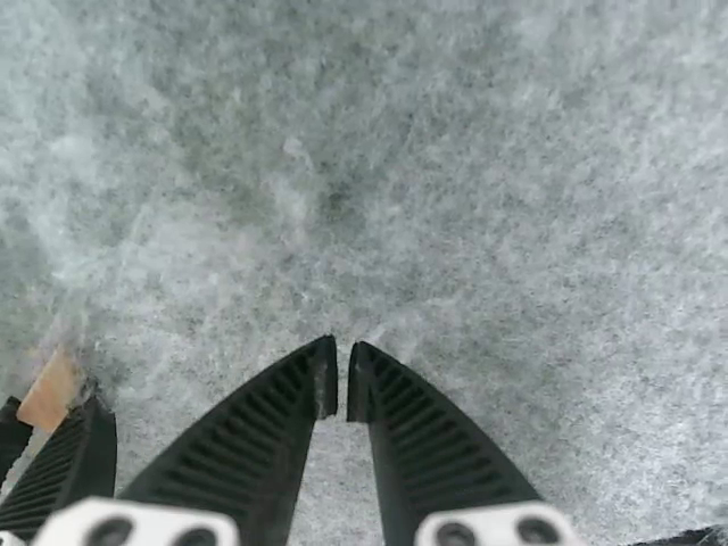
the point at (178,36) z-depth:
13.2 cm.
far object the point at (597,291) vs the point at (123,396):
The point at (123,396).
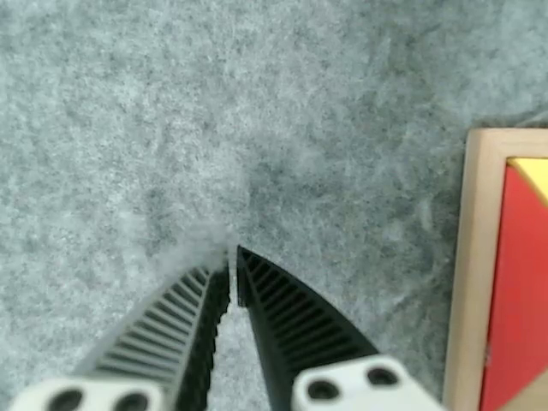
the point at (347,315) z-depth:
14.0 cm.
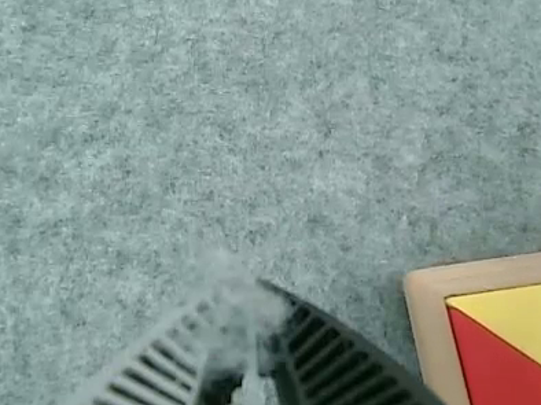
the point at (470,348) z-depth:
16.3 cm.
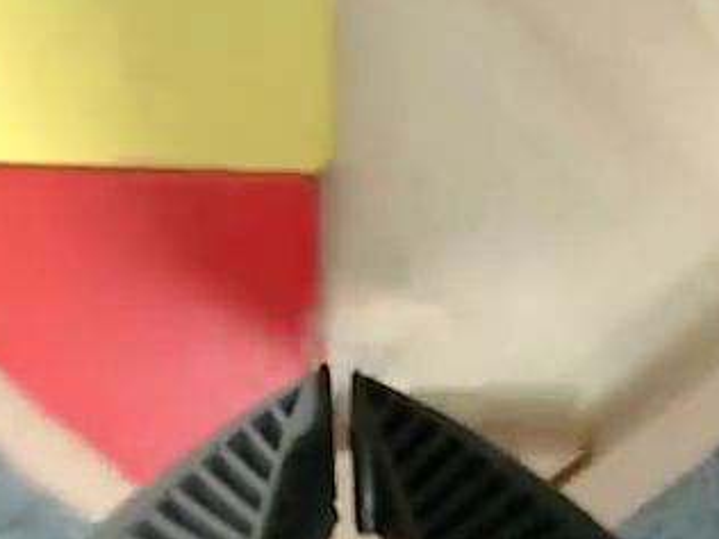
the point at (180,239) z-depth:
12.6 cm.
